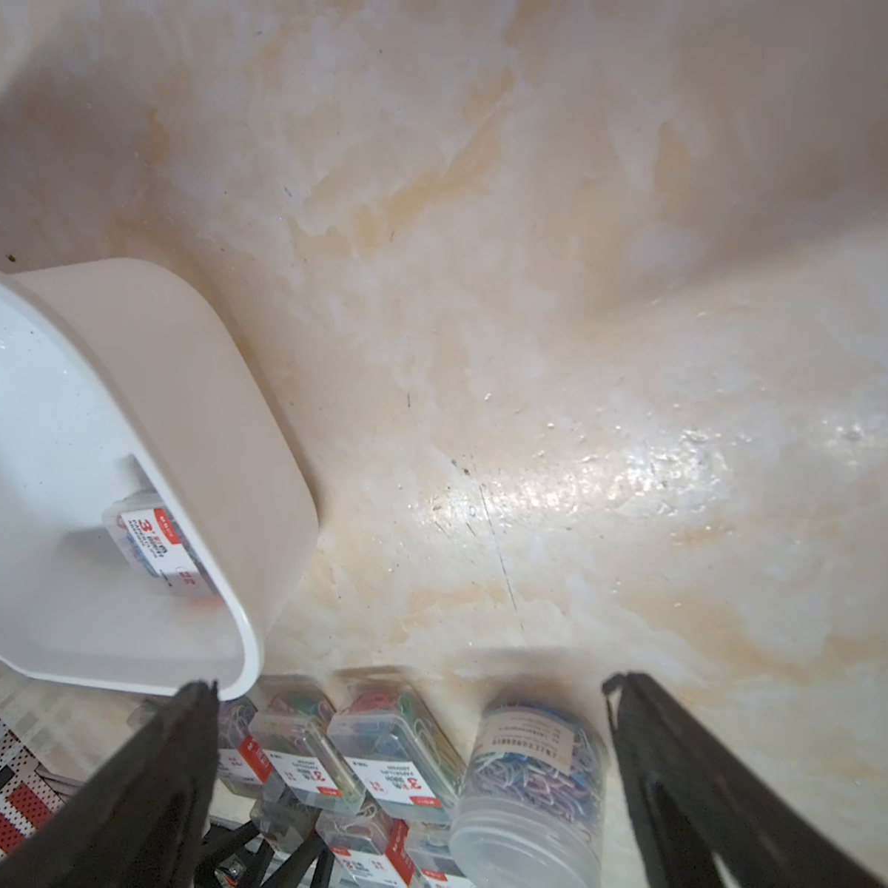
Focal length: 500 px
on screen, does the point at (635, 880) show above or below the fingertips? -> Below.
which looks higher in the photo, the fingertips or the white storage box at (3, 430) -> The white storage box at (3, 430).
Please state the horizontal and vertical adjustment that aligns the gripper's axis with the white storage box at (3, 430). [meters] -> Left 0.240m and down 0.038m.
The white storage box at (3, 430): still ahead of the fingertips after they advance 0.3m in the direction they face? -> No.
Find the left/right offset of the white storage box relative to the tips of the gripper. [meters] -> Left 0.240m.
